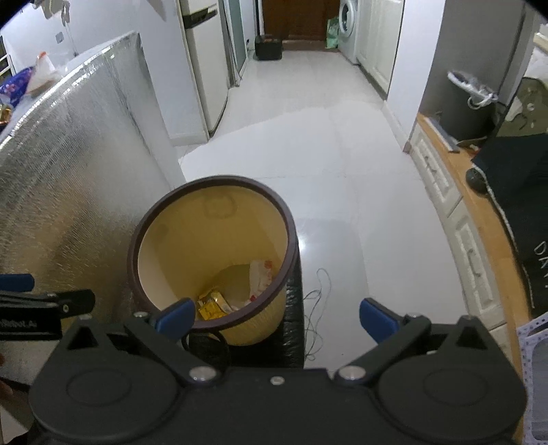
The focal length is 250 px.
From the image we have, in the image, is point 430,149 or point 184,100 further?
point 184,100

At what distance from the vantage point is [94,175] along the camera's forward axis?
317mm

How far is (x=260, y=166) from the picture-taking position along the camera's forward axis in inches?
45.15

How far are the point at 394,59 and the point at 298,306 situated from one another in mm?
1527

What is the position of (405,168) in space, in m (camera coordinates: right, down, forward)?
(0.618, -0.341, 1.129)

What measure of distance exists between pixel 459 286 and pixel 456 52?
97.5 centimetres

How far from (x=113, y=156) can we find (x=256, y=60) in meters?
2.247

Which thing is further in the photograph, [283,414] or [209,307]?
[209,307]

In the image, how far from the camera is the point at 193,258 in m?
0.497

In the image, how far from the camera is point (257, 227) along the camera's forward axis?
0.463m

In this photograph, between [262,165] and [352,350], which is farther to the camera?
[262,165]

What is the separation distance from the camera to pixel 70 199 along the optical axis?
268 millimetres

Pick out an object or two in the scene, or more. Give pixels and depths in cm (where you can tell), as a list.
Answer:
- yellow trash bin (178,239): 43.8 cm
- thin wire (316,307)
- yellow packet (213,304): 51.7 cm

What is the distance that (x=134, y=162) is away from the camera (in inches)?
16.77

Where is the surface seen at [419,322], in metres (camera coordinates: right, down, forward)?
(0.050, 0.031, 0.079)

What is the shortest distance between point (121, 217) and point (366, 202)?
35.50 inches

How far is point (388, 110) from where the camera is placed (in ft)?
4.390

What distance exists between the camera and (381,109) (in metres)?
1.437
